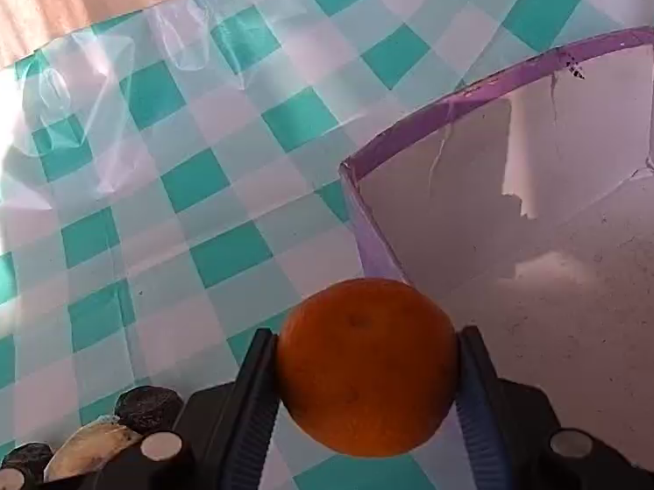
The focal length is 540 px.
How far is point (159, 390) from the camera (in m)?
0.282
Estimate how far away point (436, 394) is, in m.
0.105
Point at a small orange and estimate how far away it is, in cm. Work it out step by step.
Position in the image: (369, 356)
Edges: (276, 368), (457, 368)
Apparent span = 457 - 276 = 181 px
Physical span ≈ 3.7 cm
Distance from the camera = focal length * physical span / apparent span = 540 * 3.7 / 181 = 11.0 cm
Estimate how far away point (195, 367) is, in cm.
31.7
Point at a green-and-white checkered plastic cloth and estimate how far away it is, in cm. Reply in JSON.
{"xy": [96, 222], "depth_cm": 46.6}
